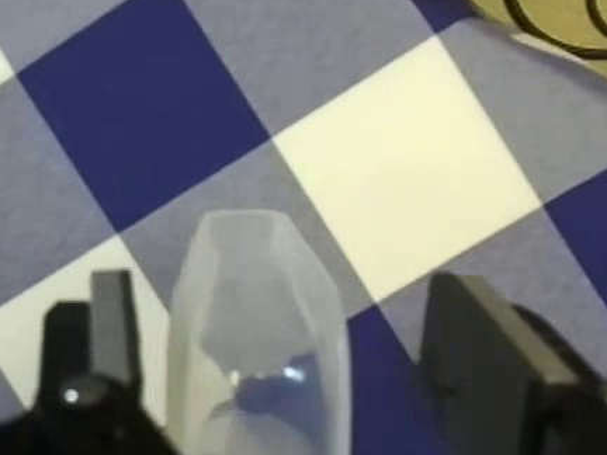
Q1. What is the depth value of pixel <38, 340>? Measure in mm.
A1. 243 mm

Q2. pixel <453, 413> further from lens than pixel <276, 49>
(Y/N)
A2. N

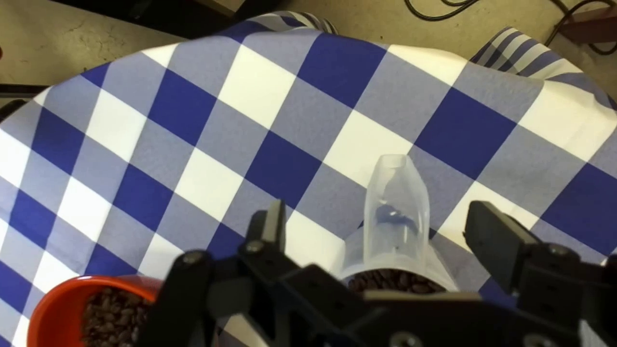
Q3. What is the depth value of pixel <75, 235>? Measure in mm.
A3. 313 mm

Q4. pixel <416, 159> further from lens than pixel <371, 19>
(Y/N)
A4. N

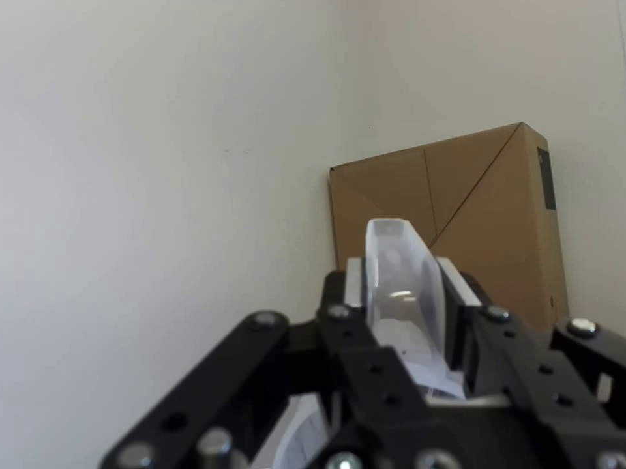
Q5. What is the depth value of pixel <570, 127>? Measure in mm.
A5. 1090 mm

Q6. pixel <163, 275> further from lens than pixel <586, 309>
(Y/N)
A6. N

